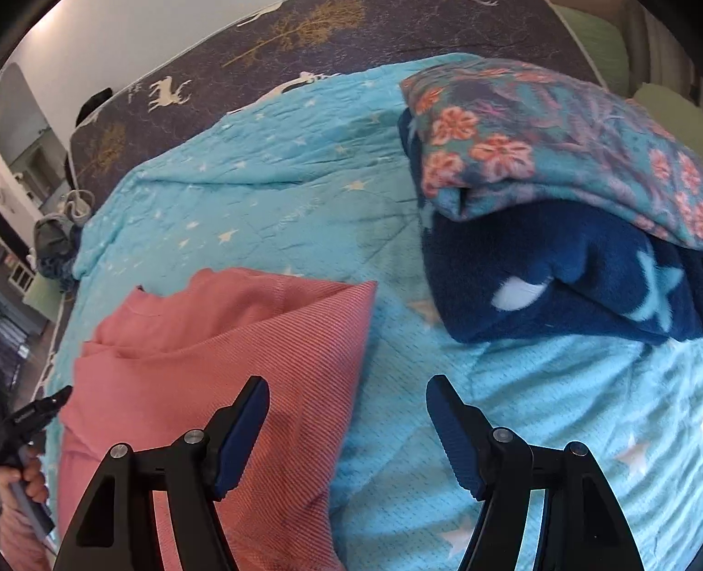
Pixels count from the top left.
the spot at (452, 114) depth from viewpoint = 8 cm
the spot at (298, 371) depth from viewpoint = 13 cm
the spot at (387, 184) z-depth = 26 cm
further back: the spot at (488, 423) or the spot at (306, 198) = The spot at (306, 198)
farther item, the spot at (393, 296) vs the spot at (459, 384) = The spot at (393, 296)
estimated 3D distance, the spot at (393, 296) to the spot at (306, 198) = 17 cm
